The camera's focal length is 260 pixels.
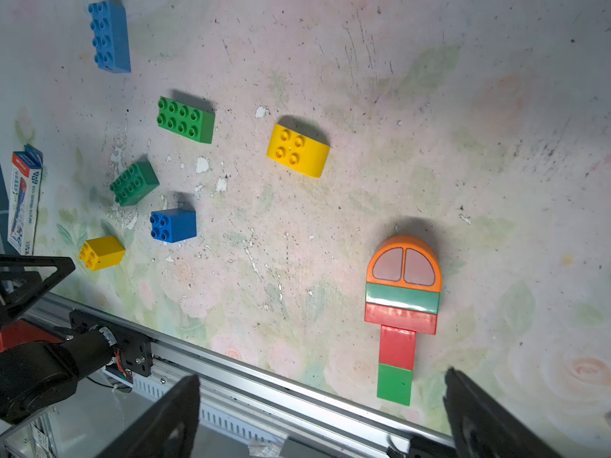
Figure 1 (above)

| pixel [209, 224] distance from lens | 13.5 inches. |
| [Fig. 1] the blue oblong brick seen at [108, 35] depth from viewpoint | 13.0 inches. |
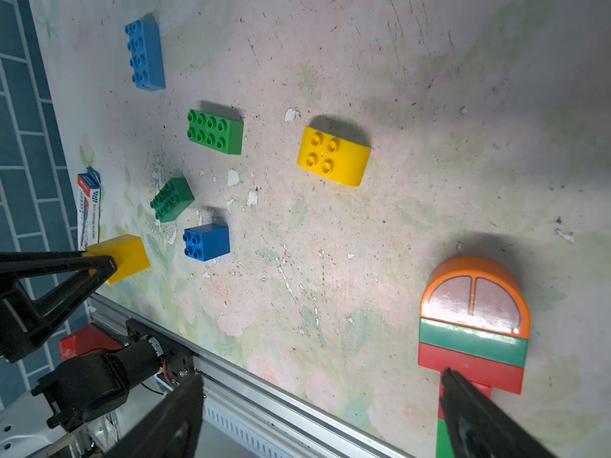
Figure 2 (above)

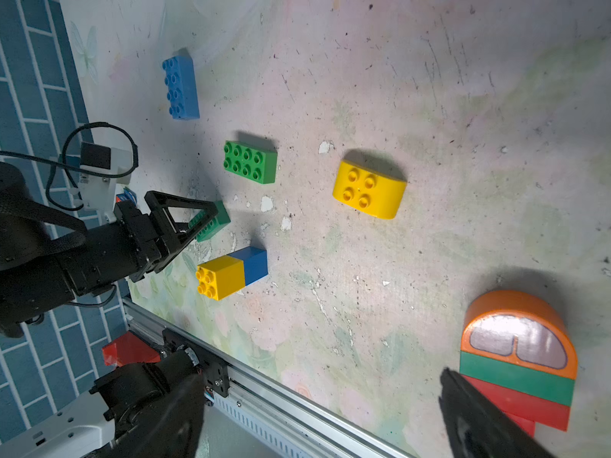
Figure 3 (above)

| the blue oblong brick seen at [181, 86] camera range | 13.2 inches. |
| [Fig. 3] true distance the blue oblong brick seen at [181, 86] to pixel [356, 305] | 12.9 inches. |
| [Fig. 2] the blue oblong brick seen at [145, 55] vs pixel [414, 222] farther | The blue oblong brick seen at [145, 55]. |
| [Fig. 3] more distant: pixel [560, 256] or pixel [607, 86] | Pixel [560, 256]. |
